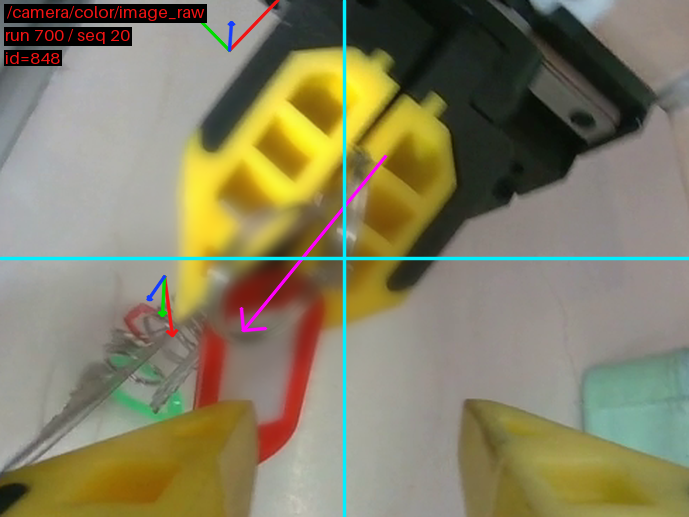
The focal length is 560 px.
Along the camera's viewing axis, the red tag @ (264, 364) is 0.098 m out.
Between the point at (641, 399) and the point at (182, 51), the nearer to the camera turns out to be the point at (182, 51).
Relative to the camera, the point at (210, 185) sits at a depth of 0.105 m.
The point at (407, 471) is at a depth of 0.323 m.
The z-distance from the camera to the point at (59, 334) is 0.241 m.
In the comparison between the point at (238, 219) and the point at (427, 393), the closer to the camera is the point at (238, 219).
